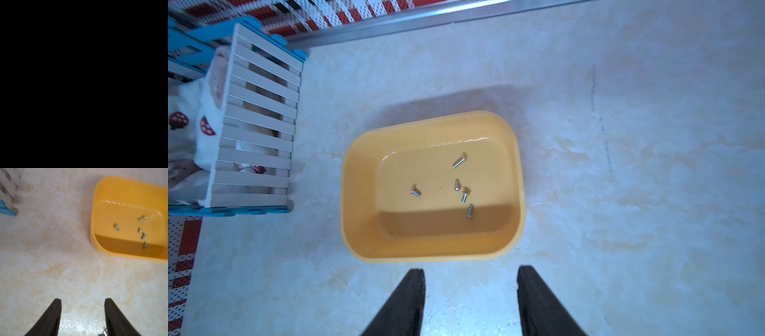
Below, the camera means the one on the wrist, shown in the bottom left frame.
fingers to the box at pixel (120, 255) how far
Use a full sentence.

The distance separating the box at pixel (120, 255) from the fingertips is 121 mm.

